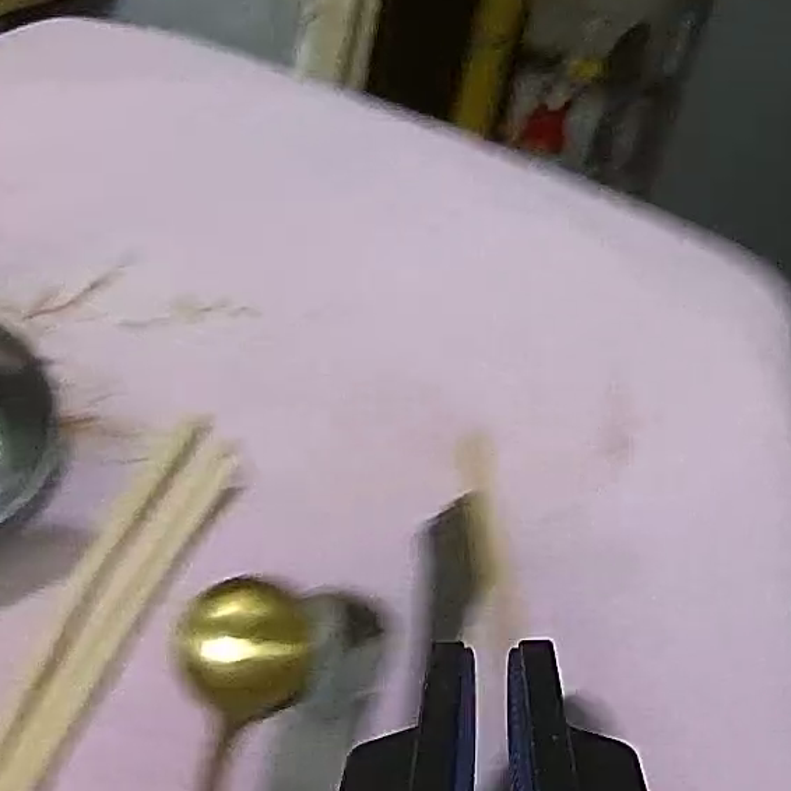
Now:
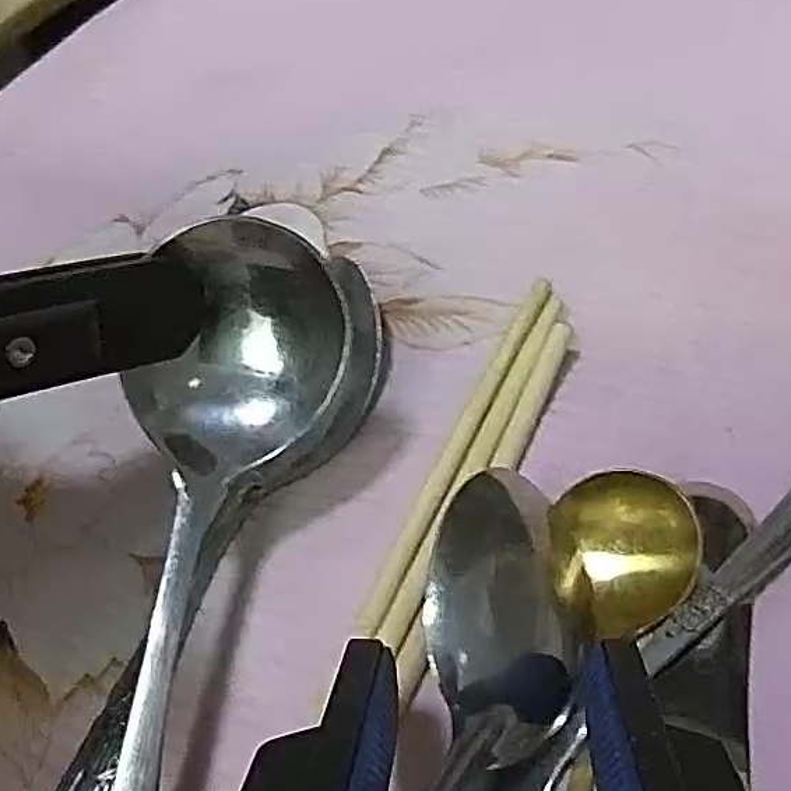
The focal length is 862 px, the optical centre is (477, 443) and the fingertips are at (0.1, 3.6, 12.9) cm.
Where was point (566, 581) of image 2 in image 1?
[198, 658]
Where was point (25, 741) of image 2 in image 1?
out of view
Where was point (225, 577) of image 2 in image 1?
out of view
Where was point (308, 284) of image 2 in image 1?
[24, 387]
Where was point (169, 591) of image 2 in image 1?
out of view
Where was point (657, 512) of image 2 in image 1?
[280, 610]
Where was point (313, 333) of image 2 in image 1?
[19, 432]
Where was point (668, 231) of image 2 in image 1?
[320, 390]
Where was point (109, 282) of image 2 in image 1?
out of view
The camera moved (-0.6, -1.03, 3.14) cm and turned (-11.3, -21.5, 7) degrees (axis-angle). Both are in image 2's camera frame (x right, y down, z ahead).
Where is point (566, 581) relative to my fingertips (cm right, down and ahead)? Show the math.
Same point in image 1: (198, 658)
Lens distortion: too large to triangulate
Depth by eye ≈ 13.0 cm
Right of the camera = (x - centre x) * depth / focal length = (566 - 477) * 13.0 / 862 = 1.3 cm
Down from the camera = (y - centre y) * depth / focal length = (581 - 443) * 13.0 / 862 = 2.1 cm
Offset = (right, down, depth) - fingertips = (1.3, 2.1, 13.0) - (0.1, 3.6, 12.9) = (1.2, -1.5, 0.1) cm
Would the fingertips close on that exact spot? maybe
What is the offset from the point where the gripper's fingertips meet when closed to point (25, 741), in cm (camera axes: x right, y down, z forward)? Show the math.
Same point in image 1: out of view, so can't triangulate
Depth by eye ≈ 14.5 cm
Right of the camera ≈ -8.9 cm
Down from the camera ≈ 5.9 cm
Offset = (right, down, depth) - fingertips = (-8.9, 5.9, 14.5) - (0.1, 3.6, 12.9) = (-9.0, 2.3, 1.6) cm
Would the fingertips close on that exact spot? no
